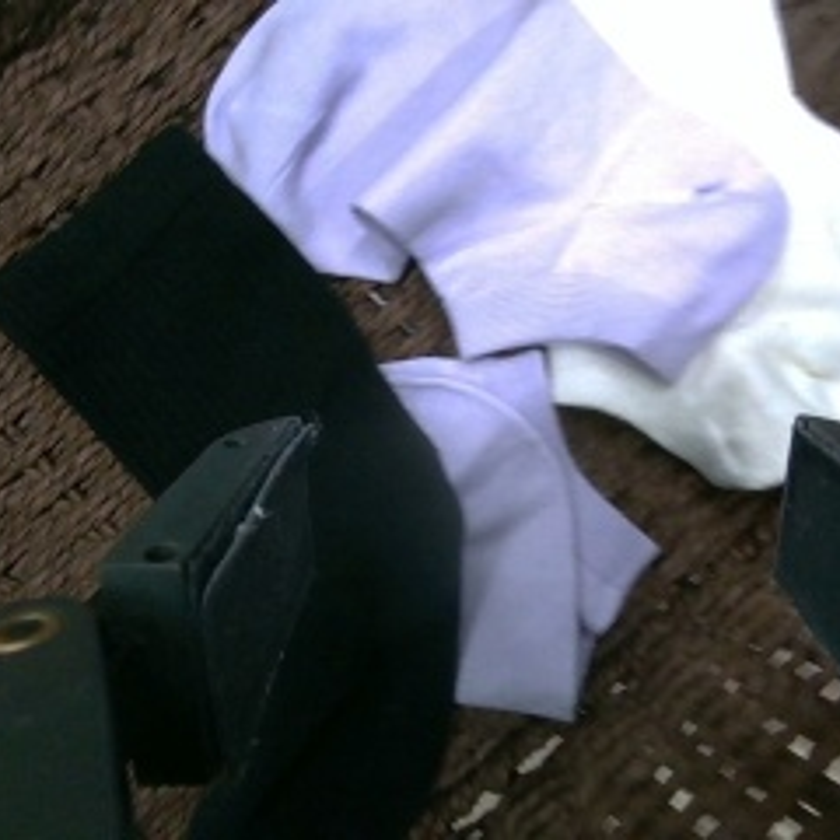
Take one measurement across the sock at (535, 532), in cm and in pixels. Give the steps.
Actual span ≈ 9.5 cm
Edges: (496, 357), (575, 705)
Span in pixels = √((575 - 496)² + (705 - 357)²) = 357 px
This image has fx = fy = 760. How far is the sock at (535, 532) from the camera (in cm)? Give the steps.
Distance = focal length · actual span / span in pixels = 760 · 9.5 / 357 = 20.2 cm
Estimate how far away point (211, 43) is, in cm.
21.0
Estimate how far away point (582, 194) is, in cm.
20.1
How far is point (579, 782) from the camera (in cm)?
18.8
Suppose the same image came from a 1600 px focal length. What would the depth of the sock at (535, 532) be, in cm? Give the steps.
Distance = focal length · actual span / span in pixels = 1600 · 9.5 / 357 = 42.6 cm
